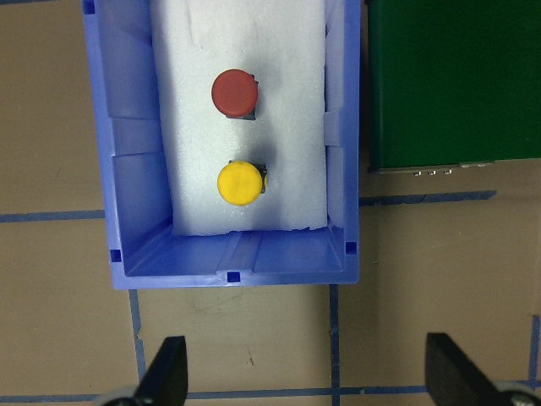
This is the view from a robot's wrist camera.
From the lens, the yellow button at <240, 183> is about 0.339 m away.
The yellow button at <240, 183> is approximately 0.040 m in width.
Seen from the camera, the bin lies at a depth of 0.339 m.
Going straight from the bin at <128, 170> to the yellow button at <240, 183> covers 0.098 m.
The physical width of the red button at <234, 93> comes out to 0.038 m.
